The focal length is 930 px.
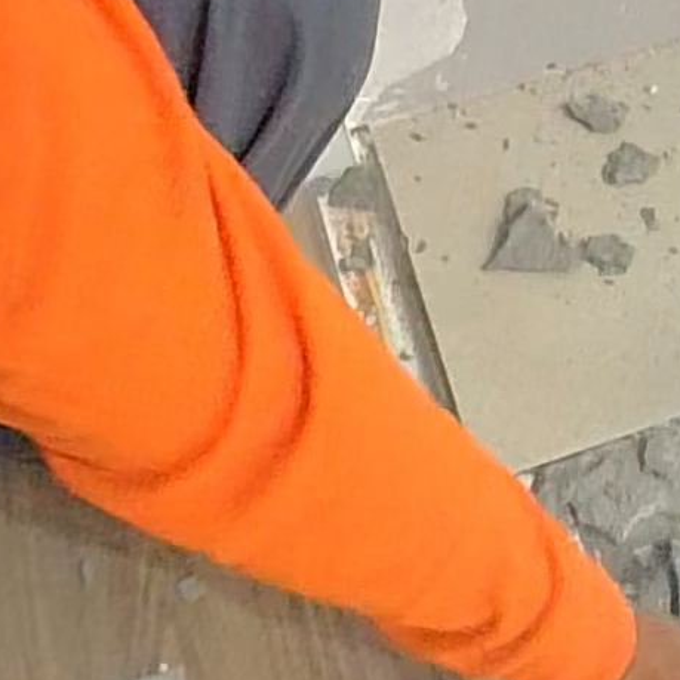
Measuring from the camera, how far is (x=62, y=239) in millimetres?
236

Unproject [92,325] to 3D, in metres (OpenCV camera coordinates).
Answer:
(-0.060, -0.005, 0.253)

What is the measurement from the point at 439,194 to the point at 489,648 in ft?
1.172

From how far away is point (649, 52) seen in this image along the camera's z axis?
0.684m

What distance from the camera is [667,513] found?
0.598 metres

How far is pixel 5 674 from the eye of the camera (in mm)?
658

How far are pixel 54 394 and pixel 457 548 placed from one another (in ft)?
0.602

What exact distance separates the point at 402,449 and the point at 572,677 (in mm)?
150

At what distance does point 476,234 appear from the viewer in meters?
0.660

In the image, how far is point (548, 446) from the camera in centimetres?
61.7

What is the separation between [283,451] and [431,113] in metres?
0.440

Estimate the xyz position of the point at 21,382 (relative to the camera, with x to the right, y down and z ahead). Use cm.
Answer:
(-7.8, 0.9, 26.3)

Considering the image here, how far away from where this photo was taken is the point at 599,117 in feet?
2.229

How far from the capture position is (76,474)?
0.332 metres

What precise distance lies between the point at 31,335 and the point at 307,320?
9.1 cm

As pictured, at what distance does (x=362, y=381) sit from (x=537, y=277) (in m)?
0.330

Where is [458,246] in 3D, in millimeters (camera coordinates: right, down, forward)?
(86, -67, 661)

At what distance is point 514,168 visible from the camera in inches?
26.60
